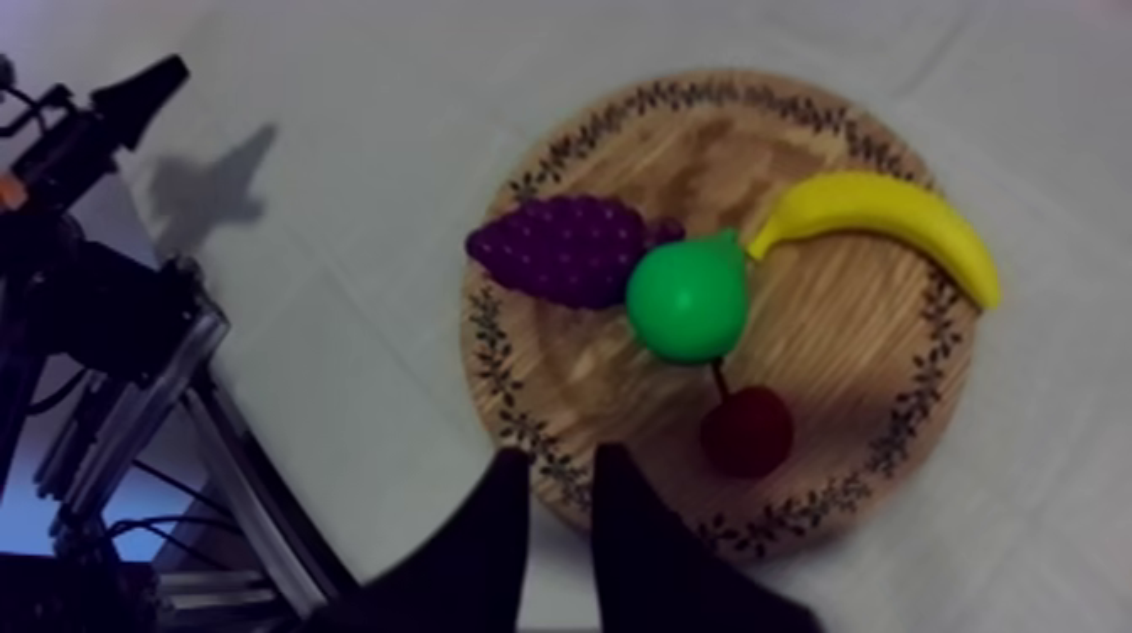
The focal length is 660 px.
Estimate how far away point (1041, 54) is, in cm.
36.1
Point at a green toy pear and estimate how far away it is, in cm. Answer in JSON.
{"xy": [686, 297], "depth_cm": 31.7}
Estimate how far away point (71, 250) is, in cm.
35.6
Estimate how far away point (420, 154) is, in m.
0.462
